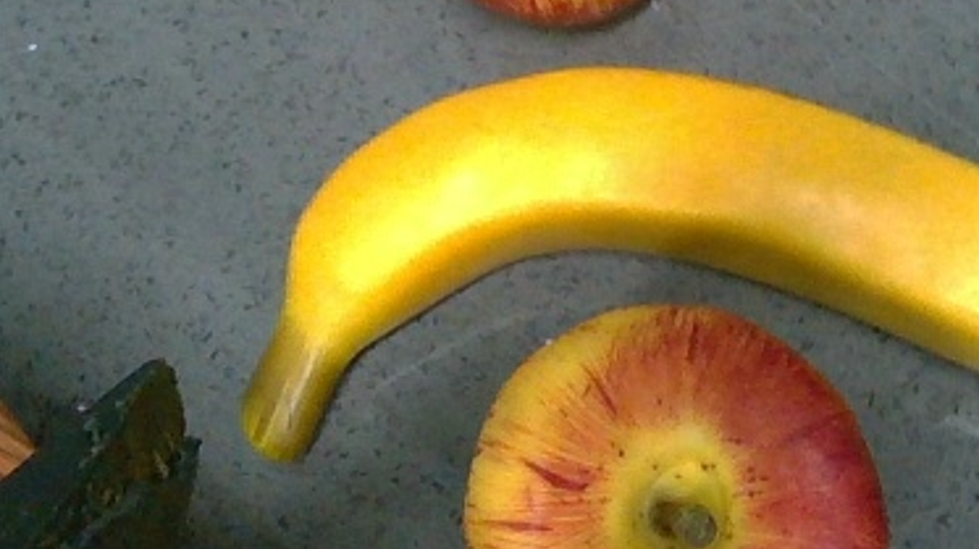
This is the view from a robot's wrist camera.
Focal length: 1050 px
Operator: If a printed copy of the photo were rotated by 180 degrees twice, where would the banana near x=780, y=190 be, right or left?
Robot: right
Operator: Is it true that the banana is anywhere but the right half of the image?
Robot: no
